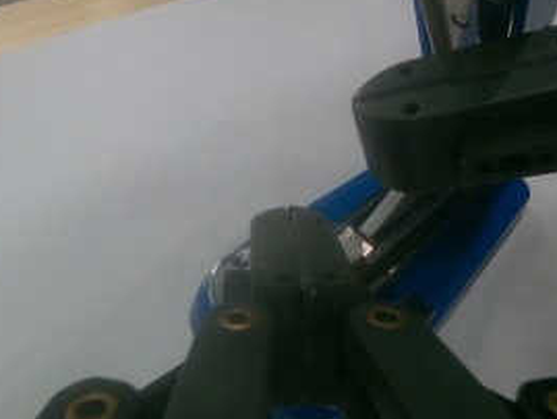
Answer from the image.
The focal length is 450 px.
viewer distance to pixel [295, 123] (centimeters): 21
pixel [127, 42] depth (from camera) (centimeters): 24
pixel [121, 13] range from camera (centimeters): 31
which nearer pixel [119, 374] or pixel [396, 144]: pixel [396, 144]
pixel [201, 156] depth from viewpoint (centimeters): 18
